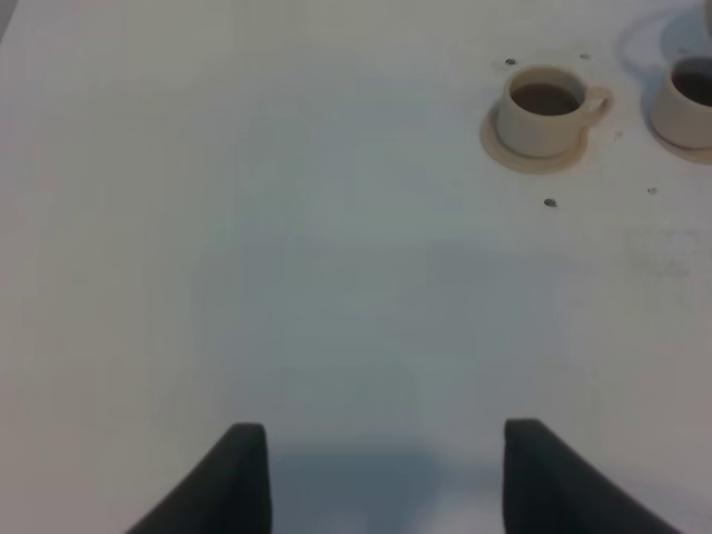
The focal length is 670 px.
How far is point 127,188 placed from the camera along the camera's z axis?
418mm

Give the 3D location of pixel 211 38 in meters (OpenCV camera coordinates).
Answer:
(-0.103, -0.163, 0.493)

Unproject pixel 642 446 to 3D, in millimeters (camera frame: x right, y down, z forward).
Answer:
(142, 90, 337)

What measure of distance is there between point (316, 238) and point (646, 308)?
0.190 m

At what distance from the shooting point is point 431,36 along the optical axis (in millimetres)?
498

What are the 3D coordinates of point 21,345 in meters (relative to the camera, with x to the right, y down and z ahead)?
(-0.176, 0.044, 0.362)

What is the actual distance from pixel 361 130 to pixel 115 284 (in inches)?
7.18

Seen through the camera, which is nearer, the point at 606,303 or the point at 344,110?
the point at 606,303

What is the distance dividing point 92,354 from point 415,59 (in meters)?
0.293

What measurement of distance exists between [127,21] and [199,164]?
15.1 cm

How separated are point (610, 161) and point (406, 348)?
7.45 inches

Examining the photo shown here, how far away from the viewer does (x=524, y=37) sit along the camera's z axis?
49.8cm

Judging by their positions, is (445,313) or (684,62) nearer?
(445,313)

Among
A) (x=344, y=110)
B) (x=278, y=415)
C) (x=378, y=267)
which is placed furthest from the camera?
(x=344, y=110)

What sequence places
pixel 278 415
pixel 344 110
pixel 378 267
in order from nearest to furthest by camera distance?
1. pixel 278 415
2. pixel 378 267
3. pixel 344 110

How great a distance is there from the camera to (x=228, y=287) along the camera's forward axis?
38.2 cm

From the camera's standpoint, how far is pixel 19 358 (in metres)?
0.357

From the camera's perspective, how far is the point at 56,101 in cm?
45.6

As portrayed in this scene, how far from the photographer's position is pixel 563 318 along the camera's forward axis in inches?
14.76

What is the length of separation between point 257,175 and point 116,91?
0.123 m

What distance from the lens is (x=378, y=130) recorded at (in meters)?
0.447

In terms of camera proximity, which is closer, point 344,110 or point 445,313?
point 445,313

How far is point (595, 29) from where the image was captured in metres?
0.504
